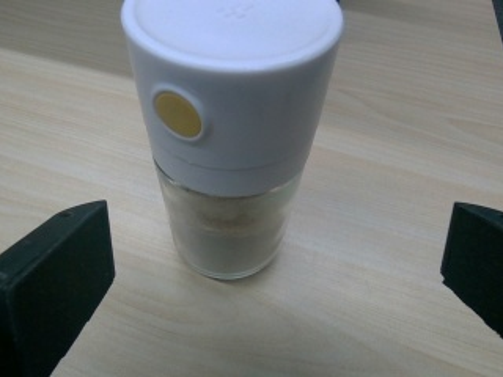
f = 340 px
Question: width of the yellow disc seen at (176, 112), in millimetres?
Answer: 17

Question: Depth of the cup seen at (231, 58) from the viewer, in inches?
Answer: 3.7

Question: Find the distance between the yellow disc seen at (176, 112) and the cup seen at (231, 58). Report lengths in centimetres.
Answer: 2.4

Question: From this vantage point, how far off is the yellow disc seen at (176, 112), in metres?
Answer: 0.106

